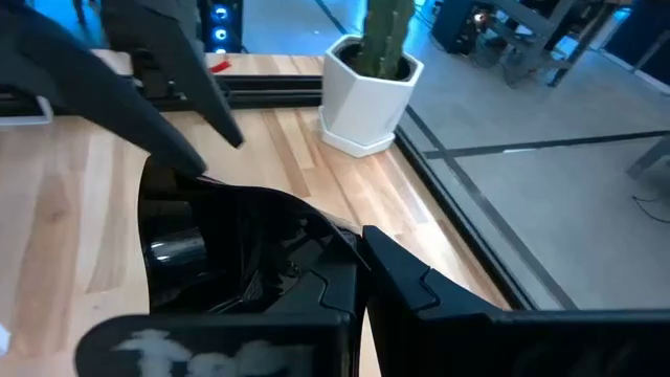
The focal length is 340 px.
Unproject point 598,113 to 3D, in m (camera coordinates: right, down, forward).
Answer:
(2.403, -0.656, 3.052)

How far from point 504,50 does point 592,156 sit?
1538 millimetres

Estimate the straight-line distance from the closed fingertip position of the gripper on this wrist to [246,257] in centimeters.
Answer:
4.8

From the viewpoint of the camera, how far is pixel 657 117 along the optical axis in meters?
3.27

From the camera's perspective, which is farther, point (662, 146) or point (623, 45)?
point (623, 45)

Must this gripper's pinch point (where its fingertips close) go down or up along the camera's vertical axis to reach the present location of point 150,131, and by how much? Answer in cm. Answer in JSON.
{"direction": "up", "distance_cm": 3.4}

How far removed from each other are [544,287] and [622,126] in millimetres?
2319

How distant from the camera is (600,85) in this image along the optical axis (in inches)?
140.09

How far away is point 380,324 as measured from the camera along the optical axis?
8.3 cm

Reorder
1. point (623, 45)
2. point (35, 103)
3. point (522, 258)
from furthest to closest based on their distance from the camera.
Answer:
1. point (623, 45)
2. point (522, 258)
3. point (35, 103)

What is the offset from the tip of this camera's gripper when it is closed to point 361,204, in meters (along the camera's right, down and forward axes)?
(0.029, 0.007, 0.361)

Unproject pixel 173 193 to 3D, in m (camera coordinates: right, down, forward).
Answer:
(-0.062, 0.003, 0.133)

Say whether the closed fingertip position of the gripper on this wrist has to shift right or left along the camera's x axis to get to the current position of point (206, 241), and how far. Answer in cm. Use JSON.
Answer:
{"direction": "left", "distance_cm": 6.1}

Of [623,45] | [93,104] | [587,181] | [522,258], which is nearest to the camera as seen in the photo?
[93,104]

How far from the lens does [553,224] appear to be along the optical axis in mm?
1881

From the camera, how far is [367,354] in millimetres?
334

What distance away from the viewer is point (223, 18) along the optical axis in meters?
1.88

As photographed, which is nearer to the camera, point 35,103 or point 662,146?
point 35,103

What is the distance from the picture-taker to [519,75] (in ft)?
9.83

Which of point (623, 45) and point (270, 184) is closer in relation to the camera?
point (270, 184)

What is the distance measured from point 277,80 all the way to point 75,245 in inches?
15.74

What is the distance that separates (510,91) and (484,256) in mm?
3019

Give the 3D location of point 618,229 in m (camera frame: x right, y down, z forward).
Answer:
(1.656, 0.253, 1.957)

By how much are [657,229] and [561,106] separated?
136.8 centimetres

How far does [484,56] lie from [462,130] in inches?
57.05

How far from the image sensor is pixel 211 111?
0.10 meters

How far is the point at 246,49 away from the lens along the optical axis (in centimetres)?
243.7
